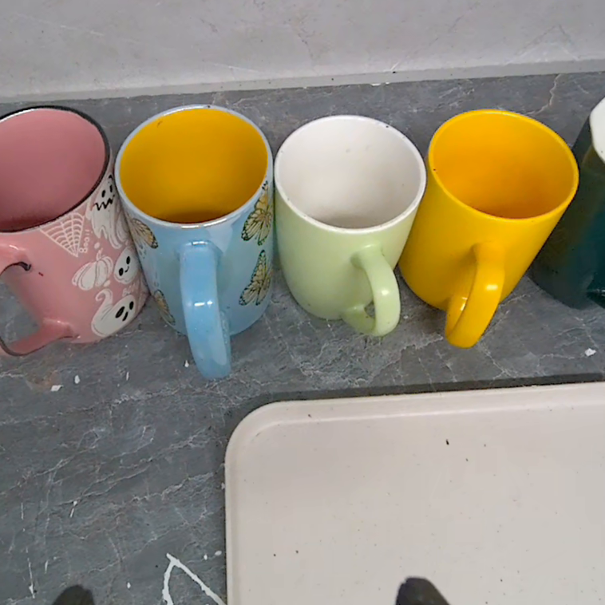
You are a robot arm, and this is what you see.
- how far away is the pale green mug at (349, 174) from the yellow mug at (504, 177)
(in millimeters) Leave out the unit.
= 99
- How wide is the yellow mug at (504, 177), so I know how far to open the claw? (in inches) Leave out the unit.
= 2.8
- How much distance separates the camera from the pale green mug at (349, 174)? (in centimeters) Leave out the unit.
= 33.3
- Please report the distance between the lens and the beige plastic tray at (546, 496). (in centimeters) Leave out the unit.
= 30.3
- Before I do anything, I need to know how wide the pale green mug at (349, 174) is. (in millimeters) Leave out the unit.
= 71
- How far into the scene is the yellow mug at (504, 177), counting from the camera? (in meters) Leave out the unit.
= 0.340
